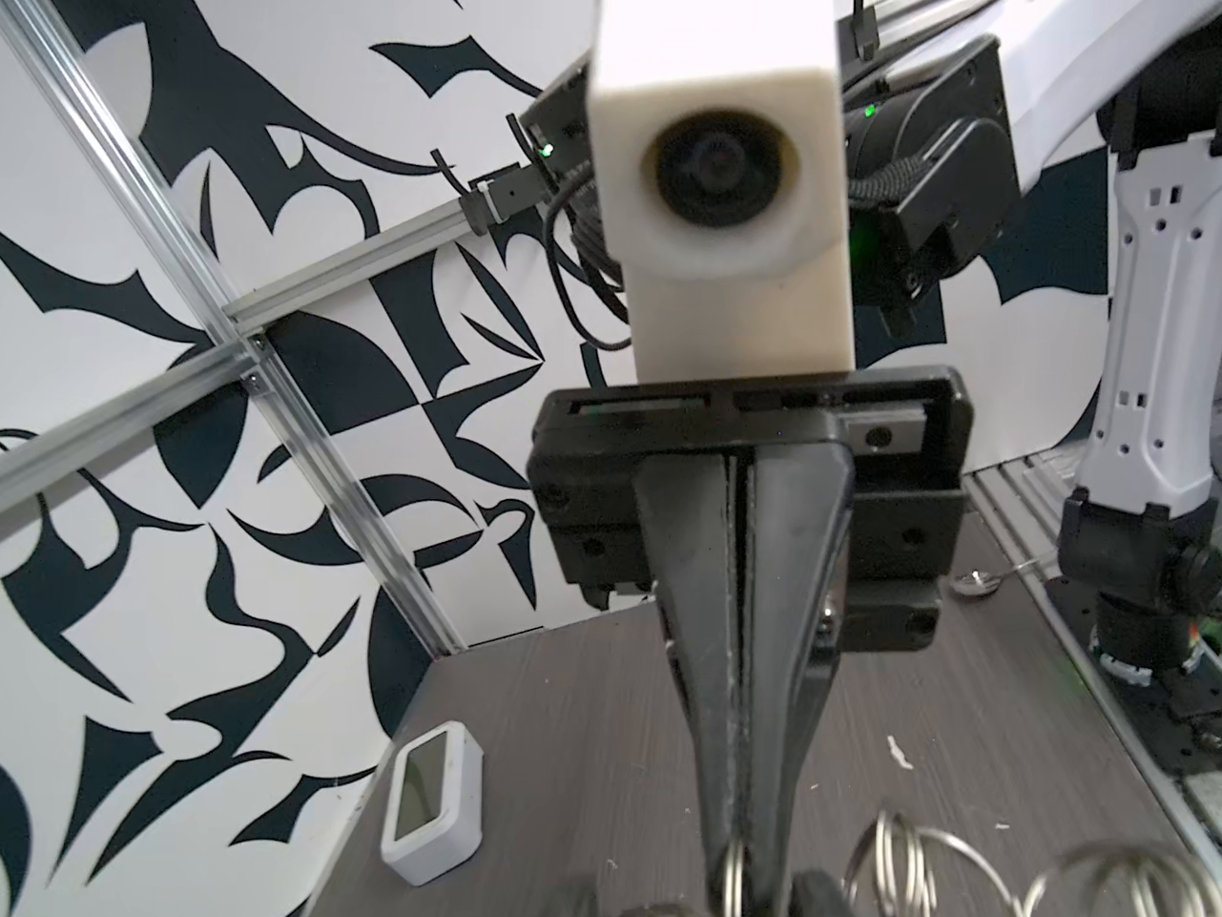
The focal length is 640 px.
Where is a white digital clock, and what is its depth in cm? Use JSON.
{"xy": [432, 808], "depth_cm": 58.1}
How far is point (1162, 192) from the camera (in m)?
0.351
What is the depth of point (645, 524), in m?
0.129
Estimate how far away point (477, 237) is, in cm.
66.3
